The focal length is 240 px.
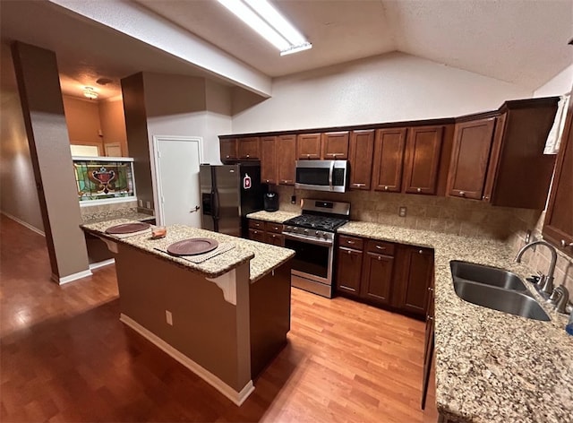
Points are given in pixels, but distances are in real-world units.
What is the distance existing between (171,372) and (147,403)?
0.27 meters

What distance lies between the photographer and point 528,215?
6.86 feet

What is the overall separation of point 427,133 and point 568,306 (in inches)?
72.5

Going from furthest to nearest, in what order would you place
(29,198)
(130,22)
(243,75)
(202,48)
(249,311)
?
(29,198), (243,75), (202,48), (130,22), (249,311)

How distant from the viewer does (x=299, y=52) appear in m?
2.95

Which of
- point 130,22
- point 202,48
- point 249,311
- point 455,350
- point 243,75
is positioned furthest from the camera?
point 243,75

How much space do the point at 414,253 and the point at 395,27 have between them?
2.29 metres

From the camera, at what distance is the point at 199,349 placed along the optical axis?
1.91m

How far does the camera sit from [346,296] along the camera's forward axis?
3.13 m

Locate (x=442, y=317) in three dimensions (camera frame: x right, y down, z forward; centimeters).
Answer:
(82, 55, 124)

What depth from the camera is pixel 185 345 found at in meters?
2.00

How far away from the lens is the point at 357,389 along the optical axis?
1.84 m

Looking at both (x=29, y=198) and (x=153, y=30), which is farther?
(x=29, y=198)

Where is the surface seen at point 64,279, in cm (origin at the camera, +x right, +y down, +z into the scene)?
(-311, 95, 334)

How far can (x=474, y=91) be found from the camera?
8.30ft

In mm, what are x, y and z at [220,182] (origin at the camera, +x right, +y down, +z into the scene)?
(-1041, -460, 3762)

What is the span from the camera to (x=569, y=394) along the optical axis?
2.68 ft

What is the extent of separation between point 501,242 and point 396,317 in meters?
1.38

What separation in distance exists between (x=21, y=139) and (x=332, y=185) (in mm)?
6698

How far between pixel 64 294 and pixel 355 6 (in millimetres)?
4618

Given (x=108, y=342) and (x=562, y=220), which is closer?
(x=562, y=220)

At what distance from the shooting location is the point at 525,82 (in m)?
2.22
